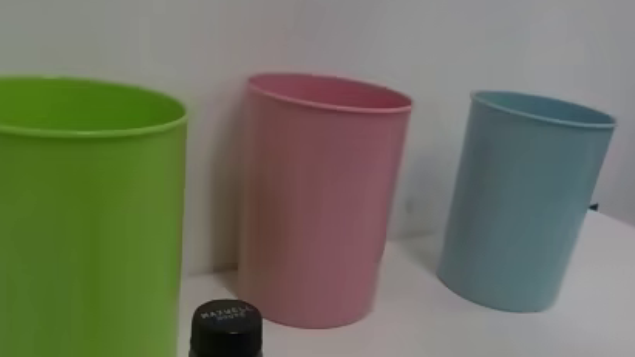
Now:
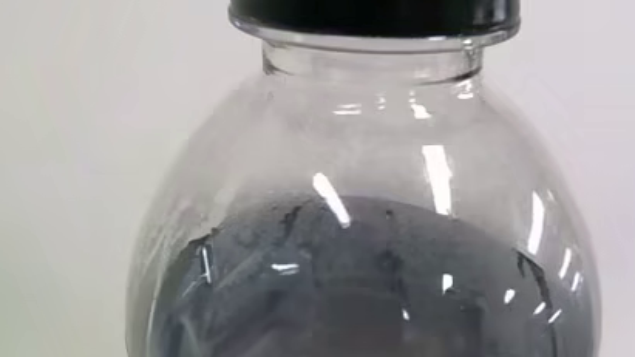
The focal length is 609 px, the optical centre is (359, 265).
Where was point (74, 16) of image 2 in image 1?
out of view
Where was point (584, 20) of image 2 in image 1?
out of view
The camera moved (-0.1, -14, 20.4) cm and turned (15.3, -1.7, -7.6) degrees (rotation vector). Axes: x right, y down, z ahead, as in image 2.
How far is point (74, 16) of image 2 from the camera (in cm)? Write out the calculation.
In image 1: out of view, so can't triangulate
Depth ≈ 31.9 cm
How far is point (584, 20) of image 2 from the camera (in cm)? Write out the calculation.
In image 1: out of view, so can't triangulate
Depth ≈ 51.4 cm
